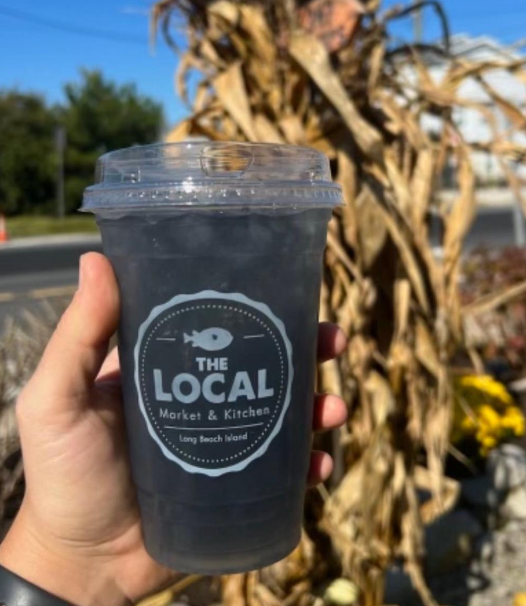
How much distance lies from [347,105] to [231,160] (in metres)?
1.00

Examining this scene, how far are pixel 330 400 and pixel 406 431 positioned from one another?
0.92 meters

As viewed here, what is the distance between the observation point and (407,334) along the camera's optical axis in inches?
94.4

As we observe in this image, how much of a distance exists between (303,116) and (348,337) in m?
0.64

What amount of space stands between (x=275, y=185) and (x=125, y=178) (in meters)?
0.23

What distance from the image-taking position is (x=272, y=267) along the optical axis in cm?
120

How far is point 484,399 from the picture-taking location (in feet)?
14.3

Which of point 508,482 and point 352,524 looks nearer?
point 352,524

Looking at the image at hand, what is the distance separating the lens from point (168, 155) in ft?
4.06

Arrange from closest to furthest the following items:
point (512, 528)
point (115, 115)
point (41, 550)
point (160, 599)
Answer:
point (41, 550) → point (160, 599) → point (512, 528) → point (115, 115)

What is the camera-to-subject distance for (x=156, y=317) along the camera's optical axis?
1.21 meters

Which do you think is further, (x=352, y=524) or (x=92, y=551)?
(x=352, y=524)

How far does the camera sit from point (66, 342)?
1.36 meters

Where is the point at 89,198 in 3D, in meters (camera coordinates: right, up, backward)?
(-0.27, 0.16, -1.29)

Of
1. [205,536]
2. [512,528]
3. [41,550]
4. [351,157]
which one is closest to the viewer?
[205,536]

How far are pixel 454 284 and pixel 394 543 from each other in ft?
2.68

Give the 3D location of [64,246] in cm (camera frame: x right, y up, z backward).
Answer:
(-449, 129, -1893)

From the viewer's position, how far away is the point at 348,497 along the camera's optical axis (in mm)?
2307

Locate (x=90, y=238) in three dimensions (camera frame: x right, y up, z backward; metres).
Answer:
(-4.27, 1.61, -20.70)

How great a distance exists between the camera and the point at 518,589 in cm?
337

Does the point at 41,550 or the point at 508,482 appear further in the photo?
the point at 508,482

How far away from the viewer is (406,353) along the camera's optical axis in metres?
2.37

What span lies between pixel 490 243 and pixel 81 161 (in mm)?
23084
